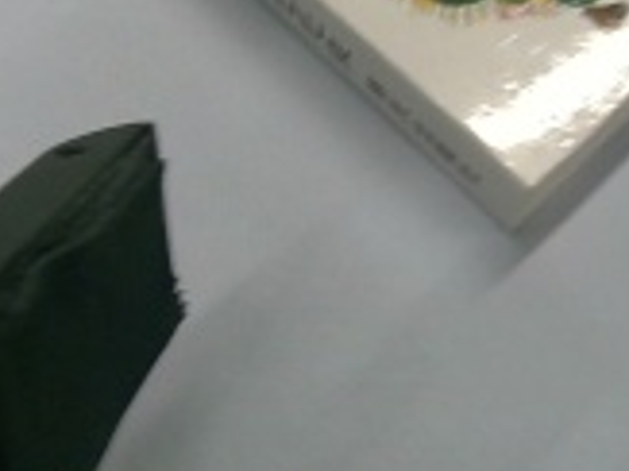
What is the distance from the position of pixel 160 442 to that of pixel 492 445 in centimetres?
4.5

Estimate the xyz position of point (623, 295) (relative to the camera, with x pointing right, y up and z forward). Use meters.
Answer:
(0.047, -0.009, 0.122)

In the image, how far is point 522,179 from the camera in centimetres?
11.4

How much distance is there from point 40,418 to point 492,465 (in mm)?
63

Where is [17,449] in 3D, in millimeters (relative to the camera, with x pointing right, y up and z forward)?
(-23, -17, 72)

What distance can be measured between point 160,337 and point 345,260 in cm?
3.7

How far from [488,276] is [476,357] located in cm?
1.3

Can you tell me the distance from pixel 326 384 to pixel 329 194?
29mm

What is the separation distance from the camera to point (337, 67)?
0.449 ft

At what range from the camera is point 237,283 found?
0.412 feet

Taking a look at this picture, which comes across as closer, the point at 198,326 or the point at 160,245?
the point at 160,245

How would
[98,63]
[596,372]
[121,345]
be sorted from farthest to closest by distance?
[98,63] → [596,372] → [121,345]

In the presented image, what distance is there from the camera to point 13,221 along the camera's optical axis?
0.256ft

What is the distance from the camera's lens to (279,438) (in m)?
0.117

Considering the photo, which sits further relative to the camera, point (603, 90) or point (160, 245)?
point (603, 90)

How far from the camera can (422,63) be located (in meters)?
0.121

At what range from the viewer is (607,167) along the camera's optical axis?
0.130 metres

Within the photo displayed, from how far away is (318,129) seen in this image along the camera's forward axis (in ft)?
0.442

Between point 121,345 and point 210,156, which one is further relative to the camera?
point 210,156

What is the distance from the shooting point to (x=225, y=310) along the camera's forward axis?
0.407ft

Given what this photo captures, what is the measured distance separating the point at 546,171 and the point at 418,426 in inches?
1.56

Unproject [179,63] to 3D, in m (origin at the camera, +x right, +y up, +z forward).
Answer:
(-0.022, 0.028, 0.140)

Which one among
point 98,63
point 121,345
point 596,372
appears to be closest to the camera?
point 121,345
